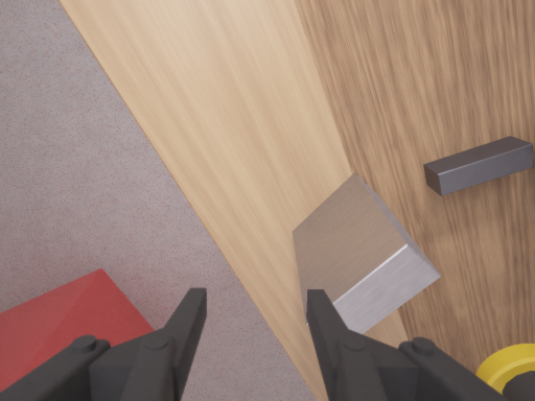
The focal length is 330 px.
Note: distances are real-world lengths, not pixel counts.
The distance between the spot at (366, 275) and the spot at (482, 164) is 0.14 m.
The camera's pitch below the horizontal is 65 degrees.
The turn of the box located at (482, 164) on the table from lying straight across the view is 20 degrees.
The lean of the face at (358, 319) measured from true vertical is 90 degrees.
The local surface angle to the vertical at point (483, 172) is 90 degrees.
